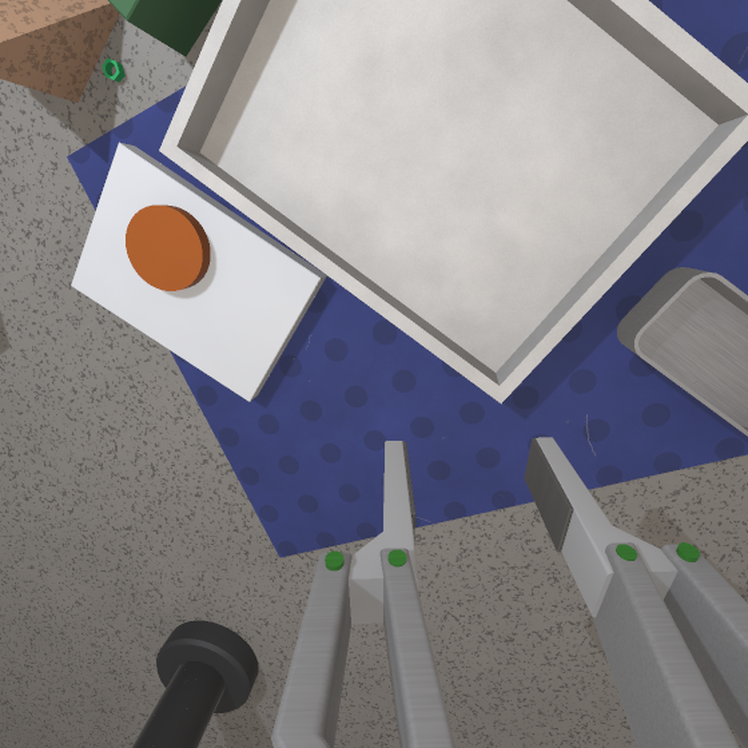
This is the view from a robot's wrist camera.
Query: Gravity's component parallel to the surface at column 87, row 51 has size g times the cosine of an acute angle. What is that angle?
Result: 0°
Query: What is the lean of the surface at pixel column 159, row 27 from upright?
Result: 0°
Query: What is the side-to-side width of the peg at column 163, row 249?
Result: 4.9 cm
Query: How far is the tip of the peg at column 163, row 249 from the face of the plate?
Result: 0.9 cm
